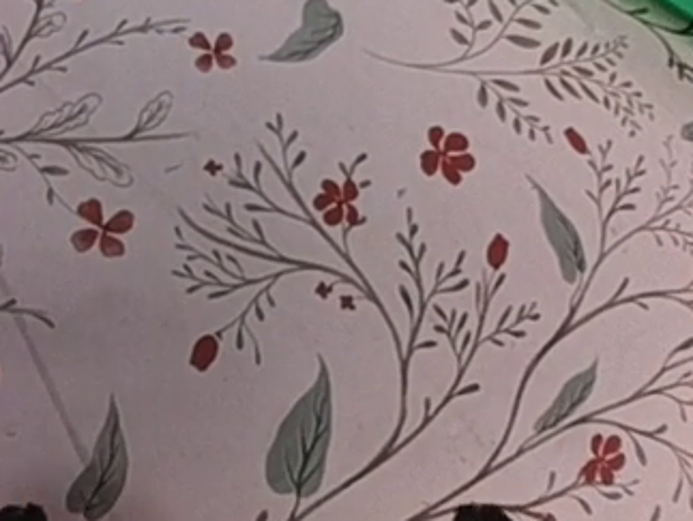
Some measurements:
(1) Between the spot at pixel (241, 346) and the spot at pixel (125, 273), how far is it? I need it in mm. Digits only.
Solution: 31
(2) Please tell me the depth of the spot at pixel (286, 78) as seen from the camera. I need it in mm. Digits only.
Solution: 183
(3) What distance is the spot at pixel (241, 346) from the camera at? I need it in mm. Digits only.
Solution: 163
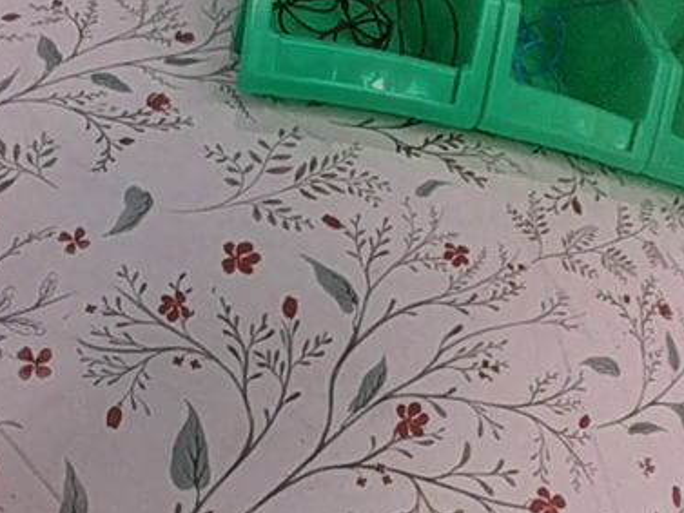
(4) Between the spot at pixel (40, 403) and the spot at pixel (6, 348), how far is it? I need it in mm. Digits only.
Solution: 25
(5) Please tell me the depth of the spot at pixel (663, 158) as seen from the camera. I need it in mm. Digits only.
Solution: 342
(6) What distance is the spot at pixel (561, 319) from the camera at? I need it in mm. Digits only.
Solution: 296
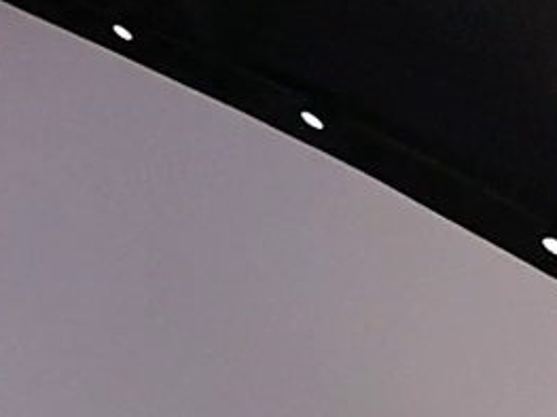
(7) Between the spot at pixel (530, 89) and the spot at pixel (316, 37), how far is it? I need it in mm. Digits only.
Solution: 1326
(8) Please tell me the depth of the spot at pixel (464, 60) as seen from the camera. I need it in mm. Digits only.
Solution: 3701
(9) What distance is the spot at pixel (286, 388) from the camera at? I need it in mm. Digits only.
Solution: 579
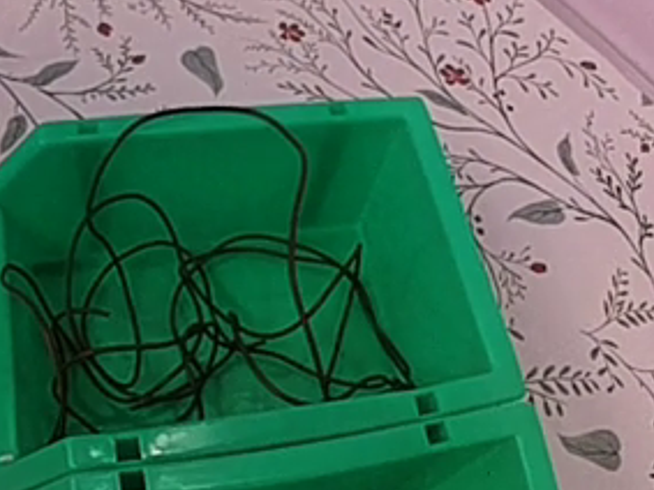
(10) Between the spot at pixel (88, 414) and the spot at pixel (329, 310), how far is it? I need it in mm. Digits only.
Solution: 106
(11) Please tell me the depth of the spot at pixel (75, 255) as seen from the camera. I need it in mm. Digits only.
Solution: 304
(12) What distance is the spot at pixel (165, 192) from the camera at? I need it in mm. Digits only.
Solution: 289
